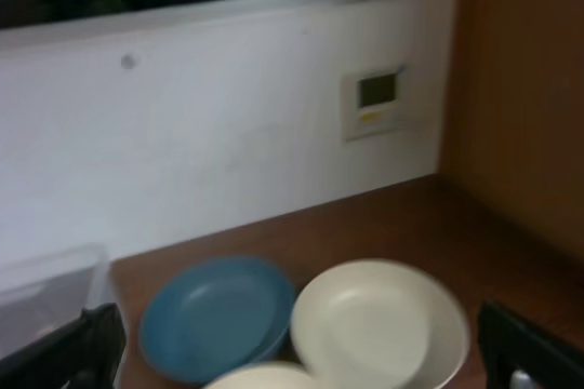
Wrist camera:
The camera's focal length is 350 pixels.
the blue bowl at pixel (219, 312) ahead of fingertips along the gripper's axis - 314 mm.
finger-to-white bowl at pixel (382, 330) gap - 407 mm.
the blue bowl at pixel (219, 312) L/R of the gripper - Left.
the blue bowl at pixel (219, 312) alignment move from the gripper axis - 106 mm to the left, 294 mm down.
